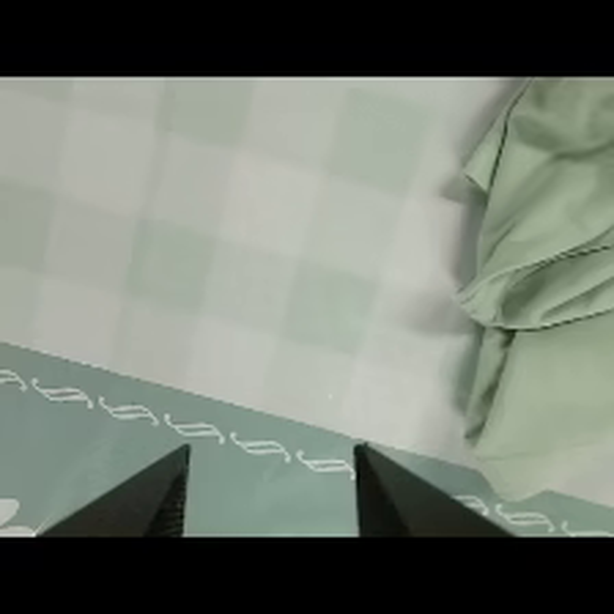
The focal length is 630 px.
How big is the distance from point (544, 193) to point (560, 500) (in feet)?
0.542

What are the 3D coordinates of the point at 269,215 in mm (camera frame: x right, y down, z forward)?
(2, -62, 307)

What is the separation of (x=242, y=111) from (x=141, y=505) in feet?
0.683

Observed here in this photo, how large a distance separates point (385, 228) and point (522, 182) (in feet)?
0.215

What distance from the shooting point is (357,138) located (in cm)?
29.4

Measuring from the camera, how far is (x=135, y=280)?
322 mm

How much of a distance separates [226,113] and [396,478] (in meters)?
0.200

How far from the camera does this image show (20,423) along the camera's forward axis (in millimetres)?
348

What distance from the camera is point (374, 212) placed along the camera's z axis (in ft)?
0.995

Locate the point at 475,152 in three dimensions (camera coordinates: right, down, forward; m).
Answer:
(0.096, -0.087, 0.290)

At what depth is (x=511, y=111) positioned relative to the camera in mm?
285

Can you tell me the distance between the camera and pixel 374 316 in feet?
1.045

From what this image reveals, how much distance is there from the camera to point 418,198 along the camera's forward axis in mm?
300

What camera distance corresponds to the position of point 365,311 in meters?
0.318

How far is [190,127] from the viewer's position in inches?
11.72

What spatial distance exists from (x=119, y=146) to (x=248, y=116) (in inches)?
2.52

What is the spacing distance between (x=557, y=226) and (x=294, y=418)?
16.1 cm

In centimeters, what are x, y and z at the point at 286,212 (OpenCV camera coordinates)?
(1.0, -6.3, 30.6)
